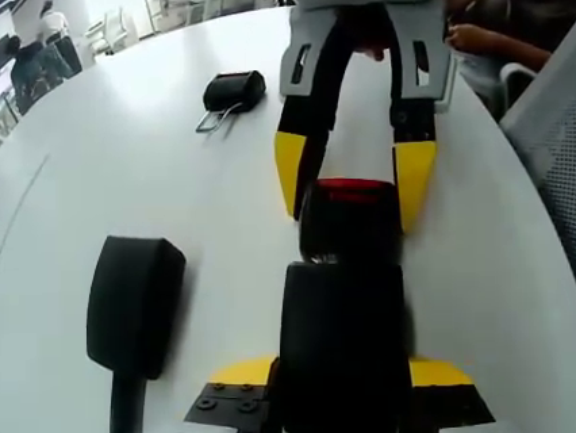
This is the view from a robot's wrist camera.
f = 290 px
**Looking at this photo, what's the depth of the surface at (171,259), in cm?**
14.4

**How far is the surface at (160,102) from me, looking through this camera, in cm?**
29.8

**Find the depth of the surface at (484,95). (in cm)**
56.1

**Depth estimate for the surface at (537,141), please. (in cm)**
17.4

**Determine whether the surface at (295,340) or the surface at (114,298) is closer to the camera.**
surface at (295,340)

